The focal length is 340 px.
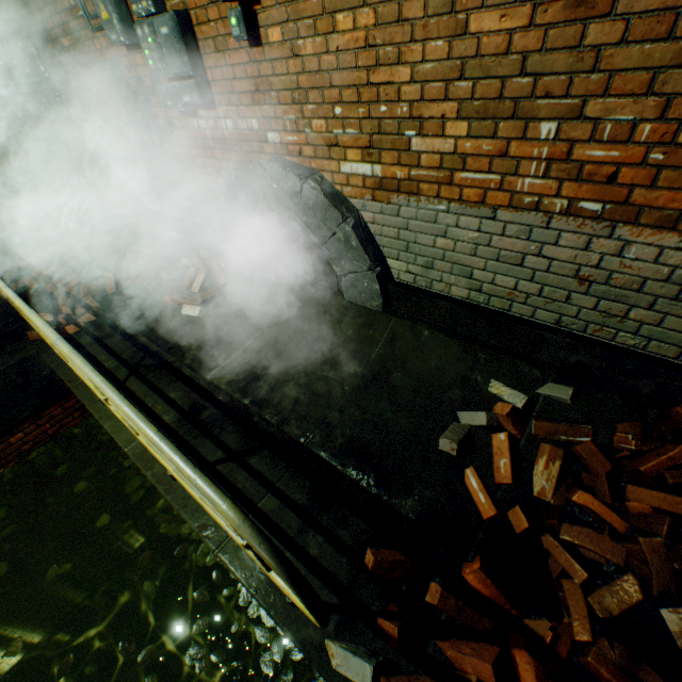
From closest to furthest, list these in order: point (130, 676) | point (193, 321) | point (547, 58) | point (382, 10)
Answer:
point (547, 58)
point (382, 10)
point (193, 321)
point (130, 676)

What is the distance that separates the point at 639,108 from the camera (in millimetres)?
1525

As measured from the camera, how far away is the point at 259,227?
379 cm

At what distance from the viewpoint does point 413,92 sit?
81.1 inches

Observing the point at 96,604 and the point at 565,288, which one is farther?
the point at 96,604

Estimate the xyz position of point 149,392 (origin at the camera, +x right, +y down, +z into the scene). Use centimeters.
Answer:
(-183, 50, 327)

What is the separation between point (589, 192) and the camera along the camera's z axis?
1807 millimetres

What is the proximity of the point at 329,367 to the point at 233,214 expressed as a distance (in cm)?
200

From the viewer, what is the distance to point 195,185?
13.6ft

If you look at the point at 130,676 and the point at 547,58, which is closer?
the point at 547,58

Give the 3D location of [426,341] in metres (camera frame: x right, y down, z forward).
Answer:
(0.70, 0.00, 2.79)

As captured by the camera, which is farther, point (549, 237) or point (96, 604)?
point (96, 604)

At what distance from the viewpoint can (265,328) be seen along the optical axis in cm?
351

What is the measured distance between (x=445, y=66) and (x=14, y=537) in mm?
7019

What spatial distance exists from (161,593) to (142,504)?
1645mm

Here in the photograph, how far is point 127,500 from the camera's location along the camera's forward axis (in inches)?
227

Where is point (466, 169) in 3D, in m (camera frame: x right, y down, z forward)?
(0.78, -1.07, 2.12)

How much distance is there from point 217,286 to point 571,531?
12.9ft

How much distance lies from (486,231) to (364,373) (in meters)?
1.40

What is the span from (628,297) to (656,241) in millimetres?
346

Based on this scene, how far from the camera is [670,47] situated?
138cm

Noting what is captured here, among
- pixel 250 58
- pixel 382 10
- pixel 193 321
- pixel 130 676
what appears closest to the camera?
pixel 382 10

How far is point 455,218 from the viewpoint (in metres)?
2.35
